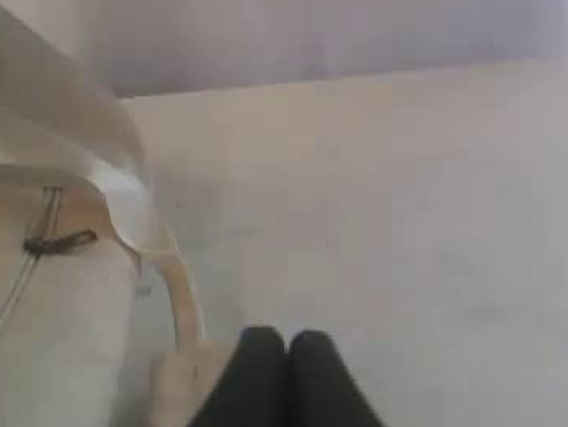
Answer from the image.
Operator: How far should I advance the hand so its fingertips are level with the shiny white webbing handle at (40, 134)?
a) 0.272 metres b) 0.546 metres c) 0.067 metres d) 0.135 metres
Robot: a
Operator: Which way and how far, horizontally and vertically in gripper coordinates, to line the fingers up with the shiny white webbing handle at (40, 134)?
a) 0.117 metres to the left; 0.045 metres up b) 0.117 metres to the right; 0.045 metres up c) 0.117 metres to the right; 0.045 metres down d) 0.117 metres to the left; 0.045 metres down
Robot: d
